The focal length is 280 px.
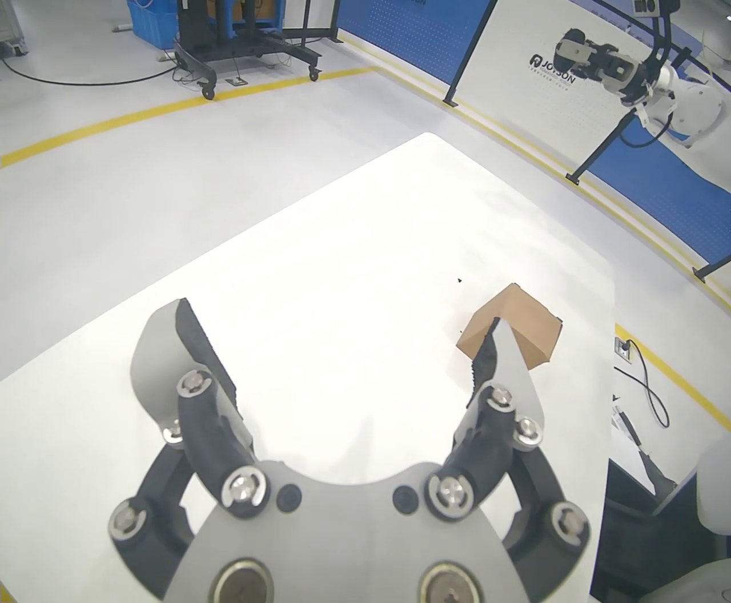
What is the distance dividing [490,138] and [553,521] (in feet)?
10.176

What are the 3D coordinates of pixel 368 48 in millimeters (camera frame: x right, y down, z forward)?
(206, -2751, 2777)

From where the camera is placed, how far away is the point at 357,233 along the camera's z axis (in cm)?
43.8

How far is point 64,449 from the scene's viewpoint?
0.642 ft

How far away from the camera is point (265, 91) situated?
1872 millimetres

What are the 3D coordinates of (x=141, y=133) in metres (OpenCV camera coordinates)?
(-1.076, -0.896, 1.336)

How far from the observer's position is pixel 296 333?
0.316 meters

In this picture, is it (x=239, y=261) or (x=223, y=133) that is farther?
(x=223, y=133)

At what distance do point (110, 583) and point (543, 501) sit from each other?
0.902 feet

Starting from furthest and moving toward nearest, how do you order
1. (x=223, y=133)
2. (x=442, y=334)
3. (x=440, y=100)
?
(x=440, y=100)
(x=223, y=133)
(x=442, y=334)

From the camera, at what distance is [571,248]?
2.025ft

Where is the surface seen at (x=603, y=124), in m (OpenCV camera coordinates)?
(2.091, -1.492, 2.054)

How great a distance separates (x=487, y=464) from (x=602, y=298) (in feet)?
2.297

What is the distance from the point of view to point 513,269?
1.669 feet

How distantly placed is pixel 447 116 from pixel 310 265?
111.78 inches

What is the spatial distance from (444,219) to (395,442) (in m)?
0.421

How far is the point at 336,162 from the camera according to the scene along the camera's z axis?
5.287 ft

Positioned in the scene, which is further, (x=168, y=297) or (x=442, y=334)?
(x=442, y=334)

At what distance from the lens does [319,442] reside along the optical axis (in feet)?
0.845

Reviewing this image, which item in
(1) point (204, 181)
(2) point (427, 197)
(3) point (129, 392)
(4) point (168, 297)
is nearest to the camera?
(3) point (129, 392)

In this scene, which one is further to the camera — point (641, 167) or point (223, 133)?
point (641, 167)

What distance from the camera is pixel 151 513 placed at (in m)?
0.064

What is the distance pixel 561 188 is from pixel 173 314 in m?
3.080
